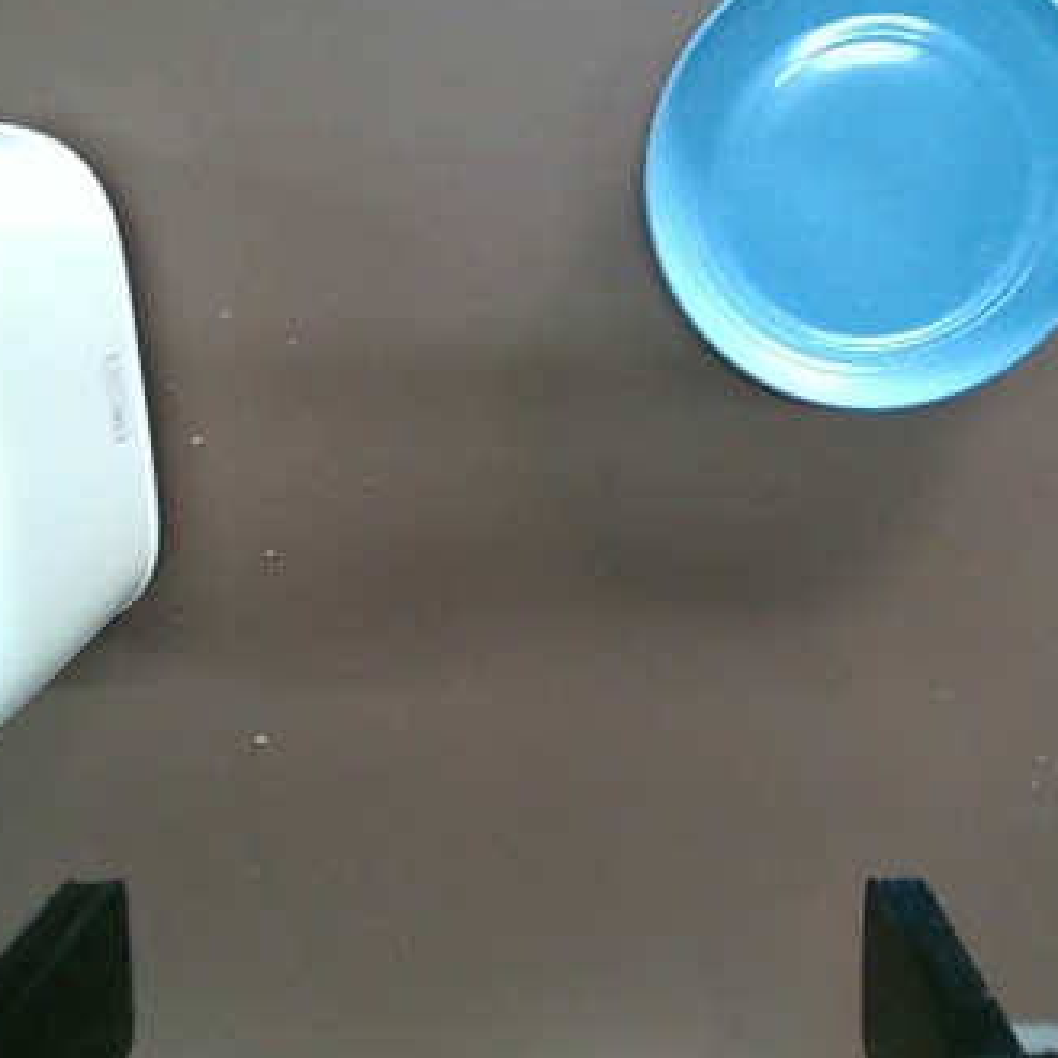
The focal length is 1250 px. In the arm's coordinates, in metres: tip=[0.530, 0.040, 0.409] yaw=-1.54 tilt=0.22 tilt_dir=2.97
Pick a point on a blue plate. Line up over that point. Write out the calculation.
Blue plate: at (885, 165)
Going straight down, the gripper lands at: (597, 297)
Offset right in the picture ≈ 0.126 m
Offset up in the picture ≈ 0.058 m
Picture right, in the arm's axes = (cos(yaw), sin(yaw)) = (cos(-1.54), sin(-1.54)) = (0.031, -1.000)
Picture up, in the arm's axes = (-sin(yaw), cos(yaw)) = (1.000, 0.031)
Move = offset right * picture right + offset up * picture up = 0.126 * (0.031, -1.000) + 0.058 * (1.000, 0.031) = (0.062, -0.124) m
Goal = tip + move = (0.530, 0.040) + (0.062, -0.124) = (0.592, -0.084) m
Length of the move = sqrt(0.062^2 + (-0.124)^2) = 0.139 m
Lined up already (within 0.02 m)? 0.139 >= 0.02, so no
